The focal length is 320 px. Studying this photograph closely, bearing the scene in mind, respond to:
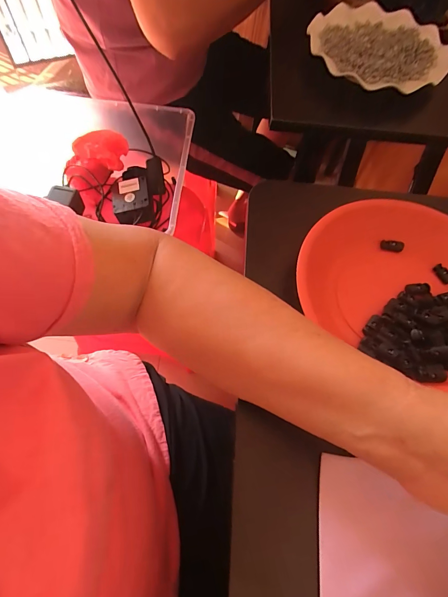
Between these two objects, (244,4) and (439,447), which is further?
(244,4)

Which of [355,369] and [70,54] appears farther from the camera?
[70,54]

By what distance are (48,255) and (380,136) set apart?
437 millimetres

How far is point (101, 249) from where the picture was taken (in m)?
0.221

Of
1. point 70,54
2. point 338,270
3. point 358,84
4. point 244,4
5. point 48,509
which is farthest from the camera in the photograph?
point 70,54

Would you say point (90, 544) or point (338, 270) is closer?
point (90, 544)

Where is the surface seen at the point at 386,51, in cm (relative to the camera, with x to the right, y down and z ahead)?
(20.8, -31.5, 43.7)

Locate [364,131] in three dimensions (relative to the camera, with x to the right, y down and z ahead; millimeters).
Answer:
(177, -210, 424)

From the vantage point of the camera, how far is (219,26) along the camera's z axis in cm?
51.5

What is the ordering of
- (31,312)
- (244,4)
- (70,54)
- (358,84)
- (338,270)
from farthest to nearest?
1. (70,54)
2. (244,4)
3. (358,84)
4. (338,270)
5. (31,312)

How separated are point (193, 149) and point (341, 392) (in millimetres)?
678

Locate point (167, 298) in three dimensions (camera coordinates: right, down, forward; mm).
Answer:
(-43, 1, 239)

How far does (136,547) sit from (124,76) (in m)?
0.748

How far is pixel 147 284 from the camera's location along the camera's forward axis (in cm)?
24.7

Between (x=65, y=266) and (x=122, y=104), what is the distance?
0.572 metres

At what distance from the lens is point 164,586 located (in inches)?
11.29

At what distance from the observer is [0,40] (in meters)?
1.534

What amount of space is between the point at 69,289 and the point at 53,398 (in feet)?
0.216

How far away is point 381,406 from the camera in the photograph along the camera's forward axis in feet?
0.568

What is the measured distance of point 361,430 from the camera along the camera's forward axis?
0.587 feet

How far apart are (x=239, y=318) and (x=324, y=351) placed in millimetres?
60

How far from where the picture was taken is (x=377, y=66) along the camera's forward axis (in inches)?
16.72

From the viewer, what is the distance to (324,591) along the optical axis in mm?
200
